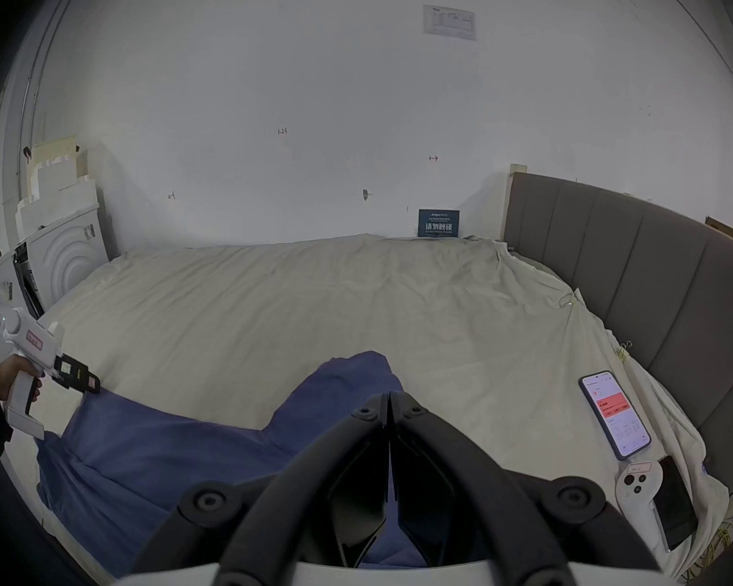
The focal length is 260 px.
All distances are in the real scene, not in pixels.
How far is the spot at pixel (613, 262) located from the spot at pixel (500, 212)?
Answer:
About 69.2cm, straight-line.
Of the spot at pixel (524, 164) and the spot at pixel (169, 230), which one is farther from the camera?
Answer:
the spot at pixel (169, 230)
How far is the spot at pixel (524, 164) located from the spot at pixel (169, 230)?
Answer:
I'd say 174.0cm.
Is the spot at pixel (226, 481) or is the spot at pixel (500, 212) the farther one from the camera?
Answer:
The spot at pixel (500, 212).
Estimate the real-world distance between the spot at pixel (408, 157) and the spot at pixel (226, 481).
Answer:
Straight line: 106.9cm.
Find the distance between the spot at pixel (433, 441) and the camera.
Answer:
About 6.7cm from the camera.
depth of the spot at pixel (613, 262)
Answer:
The depth is 35.9cm.
